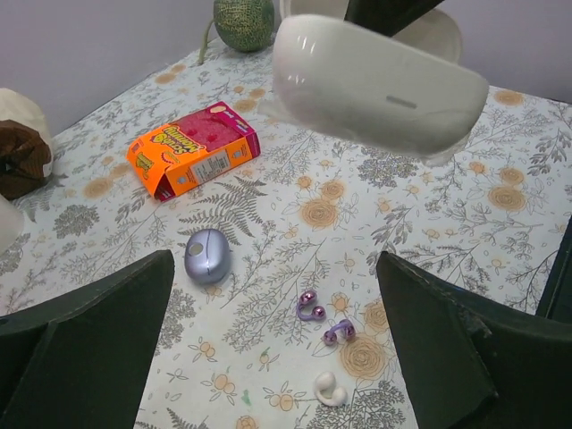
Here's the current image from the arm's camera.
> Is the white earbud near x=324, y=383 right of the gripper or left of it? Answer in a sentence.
From the hand's current position, the white earbud near x=324, y=383 is to the right.
